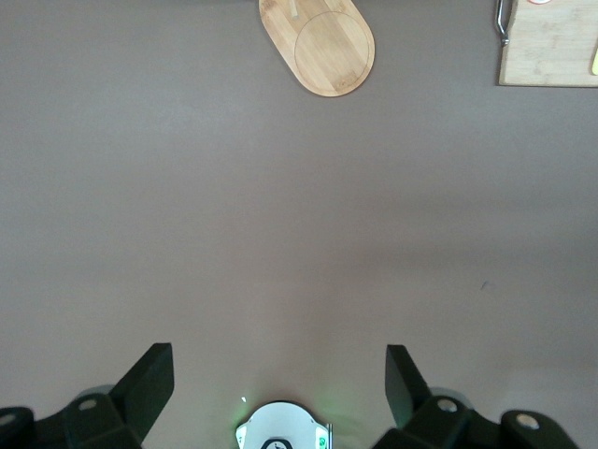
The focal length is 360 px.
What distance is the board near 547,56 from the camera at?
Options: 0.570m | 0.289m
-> 0.570m
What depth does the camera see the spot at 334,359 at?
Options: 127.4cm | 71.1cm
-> 71.1cm
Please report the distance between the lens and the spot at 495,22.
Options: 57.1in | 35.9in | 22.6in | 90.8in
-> 22.6in
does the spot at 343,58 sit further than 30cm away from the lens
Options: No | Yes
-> Yes
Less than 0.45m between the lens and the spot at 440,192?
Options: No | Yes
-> No
